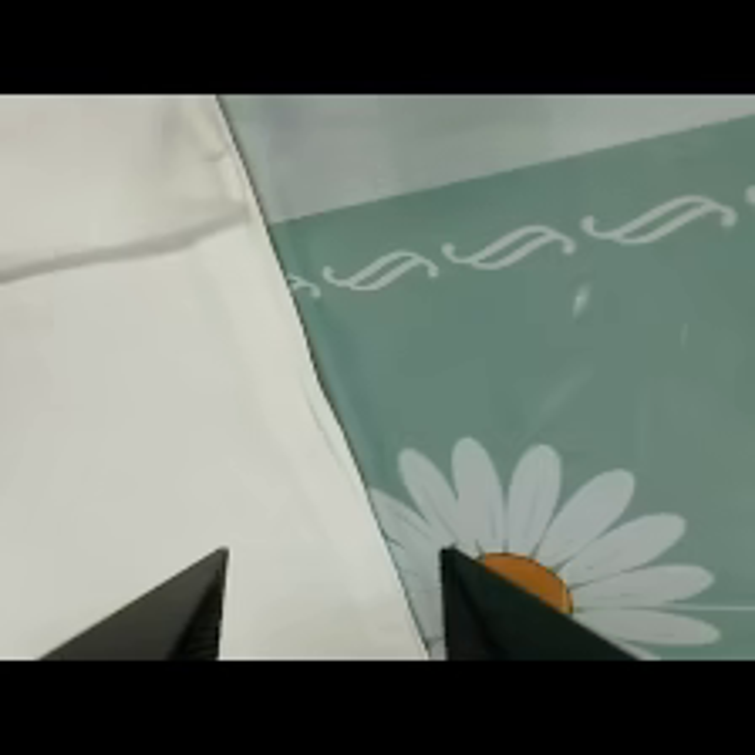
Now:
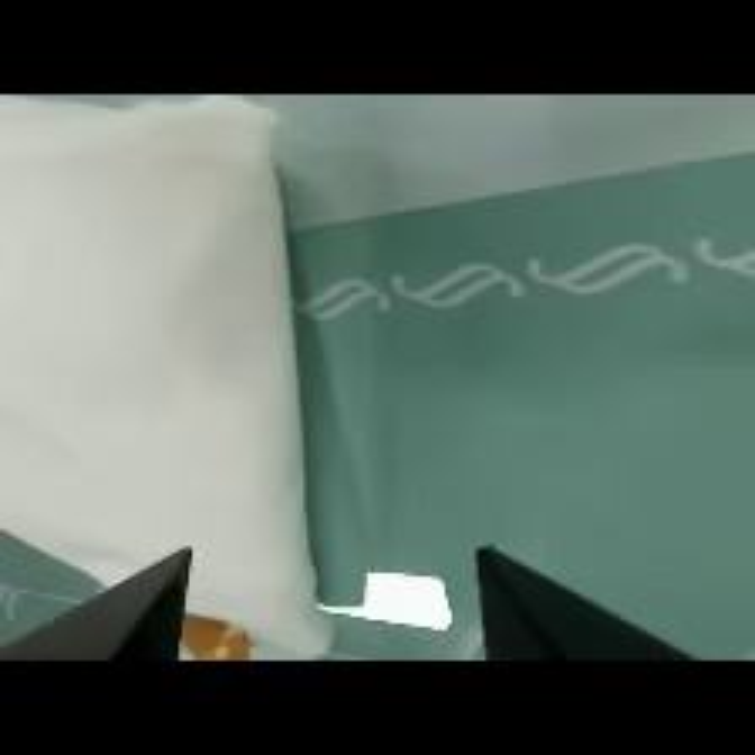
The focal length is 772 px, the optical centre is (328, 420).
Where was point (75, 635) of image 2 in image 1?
on the gripper
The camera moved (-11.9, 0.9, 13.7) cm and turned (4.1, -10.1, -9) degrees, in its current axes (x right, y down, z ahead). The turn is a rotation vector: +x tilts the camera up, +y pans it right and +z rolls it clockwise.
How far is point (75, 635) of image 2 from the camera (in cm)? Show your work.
Match in image 1: it moves with the camera, so can't triangulate
Depth by eye ≈ 13.9 cm
